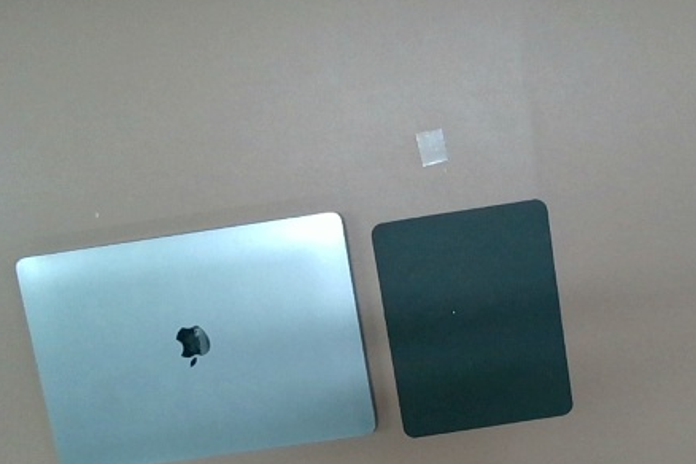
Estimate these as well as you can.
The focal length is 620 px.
the silver laptop at 201,344 longest visible dimension (inches): 12
the silver laptop at 201,344 depth value (inches): 22
the silver laptop at 201,344 breadth (inches): 8
